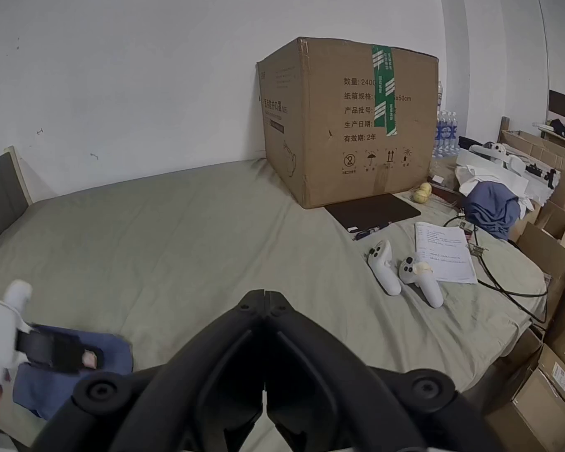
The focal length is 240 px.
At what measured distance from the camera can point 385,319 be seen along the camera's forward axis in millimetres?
373

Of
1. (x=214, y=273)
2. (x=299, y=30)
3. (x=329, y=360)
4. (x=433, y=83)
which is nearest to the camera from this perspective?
(x=329, y=360)

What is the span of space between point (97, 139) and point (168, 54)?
1.846 ft

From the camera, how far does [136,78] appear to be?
31.51 inches

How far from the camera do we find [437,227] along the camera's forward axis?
1.886 ft

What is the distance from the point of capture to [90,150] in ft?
2.93

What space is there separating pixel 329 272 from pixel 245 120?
89.6 cm

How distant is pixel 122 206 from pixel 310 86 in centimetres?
78.4

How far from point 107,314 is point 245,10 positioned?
125.5 cm

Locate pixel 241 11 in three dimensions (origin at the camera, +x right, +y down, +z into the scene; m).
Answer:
(-0.169, -0.978, 0.761)

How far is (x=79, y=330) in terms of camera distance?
1.051 ft

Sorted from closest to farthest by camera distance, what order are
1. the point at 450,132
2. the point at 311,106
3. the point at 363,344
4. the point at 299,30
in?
1. the point at 363,344
2. the point at 311,106
3. the point at 299,30
4. the point at 450,132

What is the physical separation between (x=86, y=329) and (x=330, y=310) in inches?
18.39

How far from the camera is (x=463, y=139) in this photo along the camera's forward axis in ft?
3.31

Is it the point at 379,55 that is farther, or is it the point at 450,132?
the point at 450,132

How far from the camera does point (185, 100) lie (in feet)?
3.06

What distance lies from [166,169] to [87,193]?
448 mm

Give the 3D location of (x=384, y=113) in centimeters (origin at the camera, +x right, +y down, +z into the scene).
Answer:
(31.6, -32.6, 61.4)

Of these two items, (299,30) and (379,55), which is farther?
(299,30)

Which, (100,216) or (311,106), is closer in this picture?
(311,106)

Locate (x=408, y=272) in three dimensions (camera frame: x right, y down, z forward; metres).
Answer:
(0.255, 0.100, 0.435)

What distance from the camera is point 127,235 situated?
0.60 meters

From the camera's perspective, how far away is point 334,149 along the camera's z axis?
0.64 m
